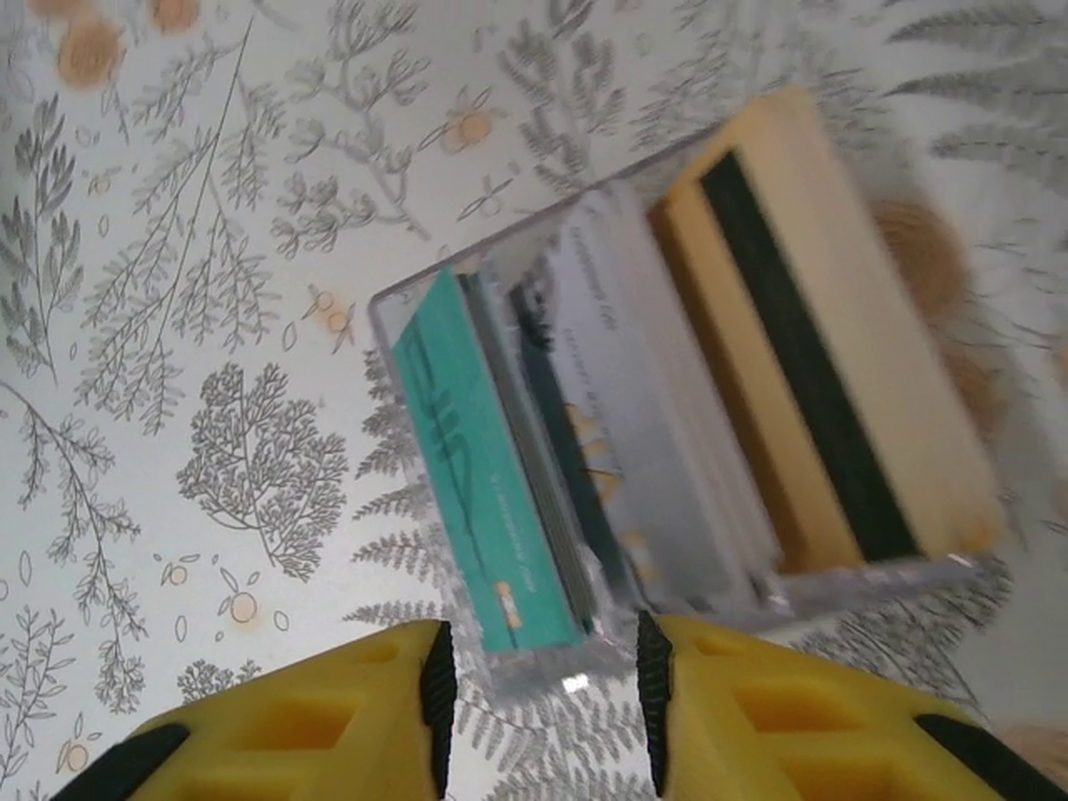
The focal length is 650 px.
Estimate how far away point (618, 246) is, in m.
0.137
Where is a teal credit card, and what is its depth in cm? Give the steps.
Position in the image: (484, 496)
Endpoints: (417, 311), (536, 645)
Span in pixels = √((536 − 417)² + (645 − 311)²) = 355 px
Actual span ≈ 8.7 cm
Distance from the camera = focal length × actual span / span in pixels = 650 × 8.7 / 355 = 15.9 cm
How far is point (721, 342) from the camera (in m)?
0.140
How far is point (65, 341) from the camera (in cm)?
23.1
